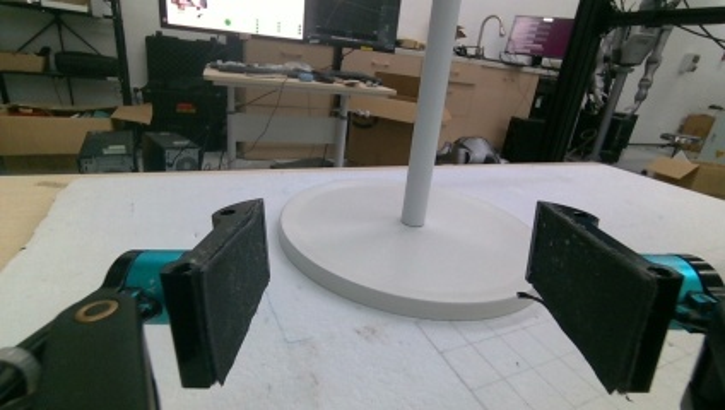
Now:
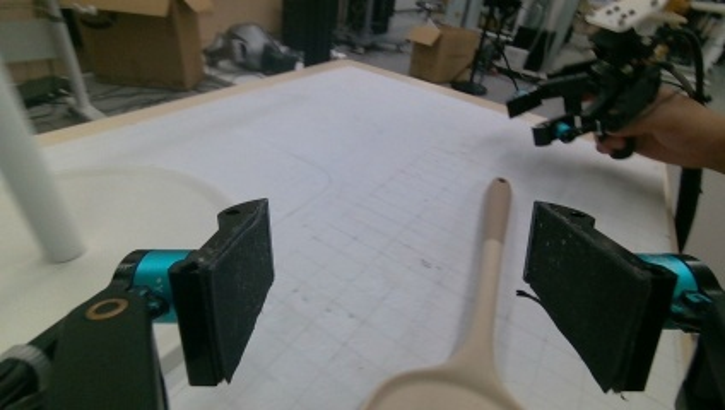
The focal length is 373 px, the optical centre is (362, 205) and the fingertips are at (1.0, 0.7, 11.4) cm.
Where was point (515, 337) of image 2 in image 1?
out of view
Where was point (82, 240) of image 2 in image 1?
[424, 217]
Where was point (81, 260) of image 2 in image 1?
[422, 229]
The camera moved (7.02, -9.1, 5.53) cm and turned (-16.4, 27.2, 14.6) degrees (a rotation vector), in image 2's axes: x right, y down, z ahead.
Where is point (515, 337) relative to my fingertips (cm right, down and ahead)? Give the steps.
In image 1: out of view, so can't triangulate
Depth by eye ≈ 22.6 cm
Right of the camera = (x − centre x) × depth / focal length = (515 − 362) × 22.6 / 373 = 9.3 cm
Down from the camera = (y − centre y) × depth / focal length = (337 − 205) × 22.6 / 373 = 8.0 cm
Offset = (right, down, depth) − fingertips = (9.3, 8.0, 22.6) − (1.0, 0.7, 11.4) = (8.3, 7.3, 11.2) cm
Between the fingers? no
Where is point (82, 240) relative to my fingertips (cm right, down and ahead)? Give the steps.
In image 1: (424, 217)
Lens distortion: small
Without the rotation = (424, 217) rotated by (16.4, -27.2, -14.6) degrees = (229, 112)
Shift in x = 229 − 82 = 147 px
Pixels from centre = 229 − 362 = -133 px
Depth = (focal length × move right − pixels from centre × move ahead) / shift = (373 × 7.02 − (-133) × 5.53) / 147 = (2618.46 − (-735.49)) / 147 = 3353.95 / 147 = 22.8 cm
Right of the camera ≈ -17.3 cm
Down from the camera ≈ 2.2 cm
Offset = (right, down, depth) − fingertips = (-17.3, 2.2, 22.8) − (1.0, 0.7, 11.4) = (-18.3, 1.5, 11.4) cm
Between the fingers? no
